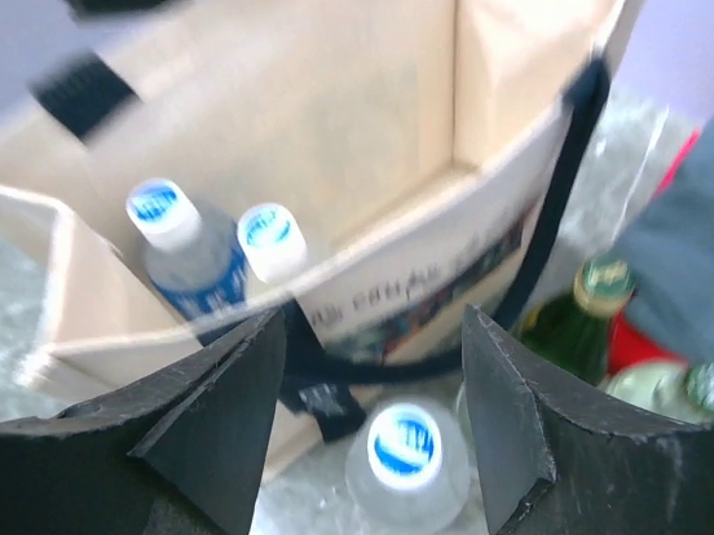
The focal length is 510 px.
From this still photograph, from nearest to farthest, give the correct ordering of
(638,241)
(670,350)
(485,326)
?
(485,326) < (670,350) < (638,241)

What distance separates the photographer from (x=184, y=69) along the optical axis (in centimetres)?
28.7

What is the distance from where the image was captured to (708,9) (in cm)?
43.4

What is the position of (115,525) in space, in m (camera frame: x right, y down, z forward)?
(-0.031, 0.033, 0.067)

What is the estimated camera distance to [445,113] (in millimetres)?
443

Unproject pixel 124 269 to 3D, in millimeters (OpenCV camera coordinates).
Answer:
(-113, 1, 255)

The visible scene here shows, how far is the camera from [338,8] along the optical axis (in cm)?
32.4

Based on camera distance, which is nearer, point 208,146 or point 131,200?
point 131,200

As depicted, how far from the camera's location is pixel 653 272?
1.242 feet

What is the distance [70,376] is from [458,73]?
34.7 cm

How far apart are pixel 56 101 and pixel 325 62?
0.169 m

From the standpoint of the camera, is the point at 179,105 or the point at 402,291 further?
the point at 179,105

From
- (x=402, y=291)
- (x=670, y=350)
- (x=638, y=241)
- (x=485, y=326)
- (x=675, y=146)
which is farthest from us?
(x=675, y=146)

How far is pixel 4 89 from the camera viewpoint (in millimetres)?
587

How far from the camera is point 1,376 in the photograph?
474 millimetres

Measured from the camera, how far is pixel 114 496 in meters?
0.064

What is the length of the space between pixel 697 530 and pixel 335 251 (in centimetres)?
45.5

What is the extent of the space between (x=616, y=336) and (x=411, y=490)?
259mm

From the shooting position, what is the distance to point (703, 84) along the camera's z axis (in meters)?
0.482

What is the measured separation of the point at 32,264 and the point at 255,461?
0.510 m

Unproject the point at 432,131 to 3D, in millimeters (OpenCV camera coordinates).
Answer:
(68, -123, 452)

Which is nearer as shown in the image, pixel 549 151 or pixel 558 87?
pixel 549 151

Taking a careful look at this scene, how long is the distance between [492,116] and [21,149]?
30.6 cm
